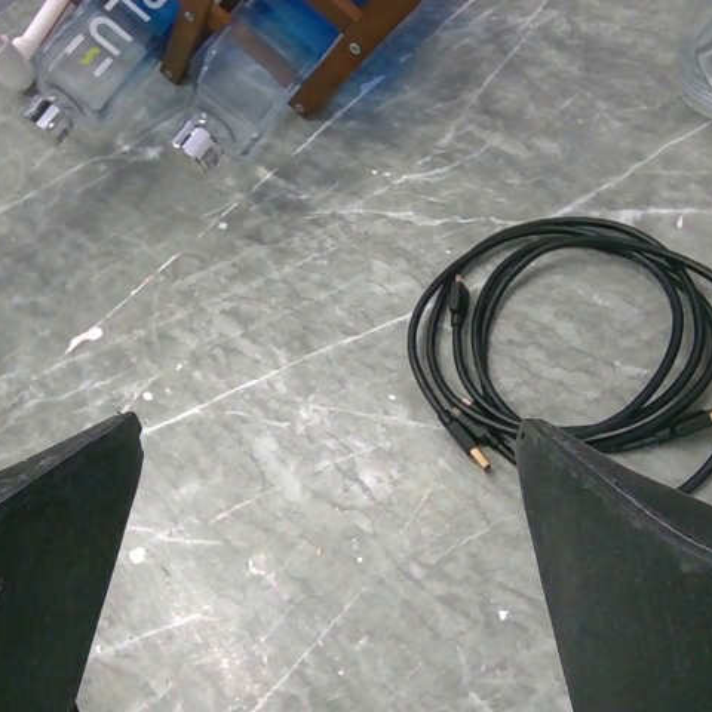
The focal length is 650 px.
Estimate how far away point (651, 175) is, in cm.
40.5
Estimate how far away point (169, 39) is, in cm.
52.7
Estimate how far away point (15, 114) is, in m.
0.645
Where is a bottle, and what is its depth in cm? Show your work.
Position in the image: (266, 52)
Edge pixels: (206, 52), (286, 108)
Span in pixels = √((286 − 206)² + (108 − 52)²) = 98 px
True span ≈ 6.2 cm
Distance = focal length × true span / span in pixels = 650 × 6.2 / 98 = 41.1 cm
